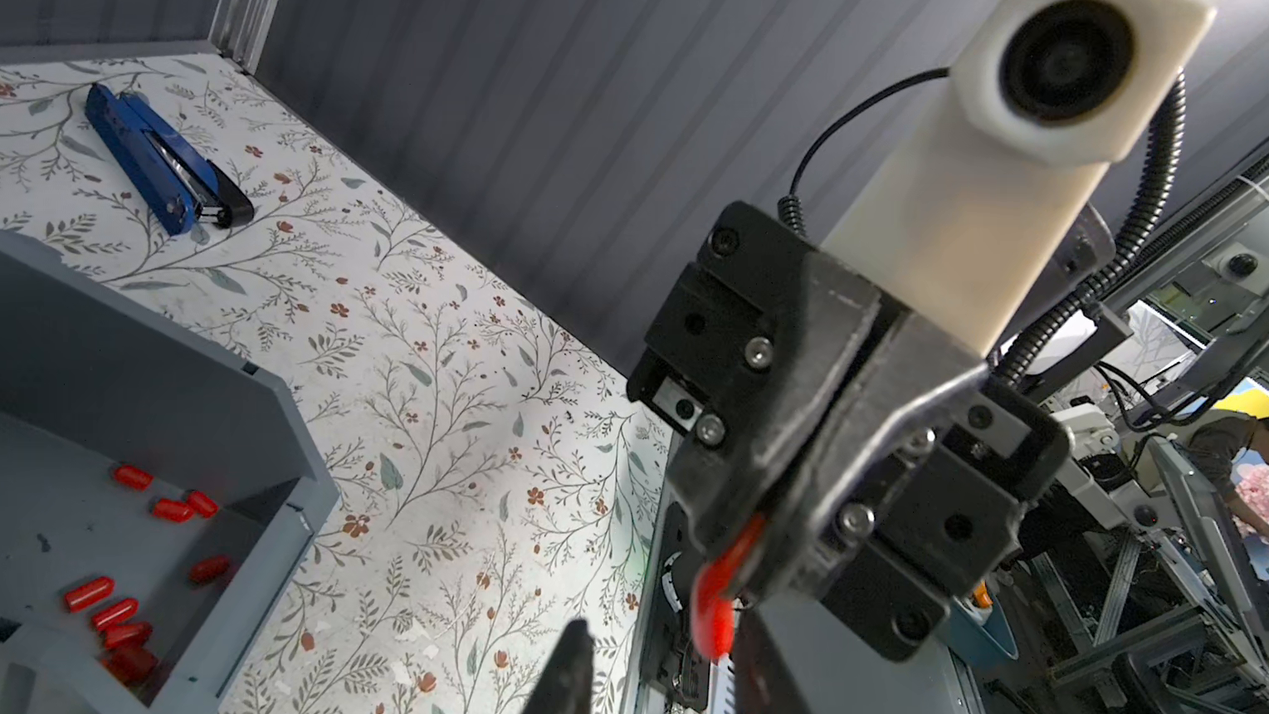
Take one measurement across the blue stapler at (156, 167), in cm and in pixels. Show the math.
True span ~ 5.9 cm
Edges: (137, 189), (183, 139)
Span in the image = sqrt((183 - 137)**2 + (189 - 139)**2) = 68 px
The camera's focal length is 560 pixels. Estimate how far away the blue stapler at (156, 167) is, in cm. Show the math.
Distance from the camera = focal length * true span / span in the image = 560 * 5.9 / 68 = 48.6 cm
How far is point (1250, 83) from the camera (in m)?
0.585
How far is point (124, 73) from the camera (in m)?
0.554
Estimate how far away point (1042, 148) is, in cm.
11.7
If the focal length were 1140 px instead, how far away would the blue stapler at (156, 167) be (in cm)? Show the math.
Distance from the camera = focal length * true span / span in the image = 1140 * 5.9 / 68 = 98.9 cm
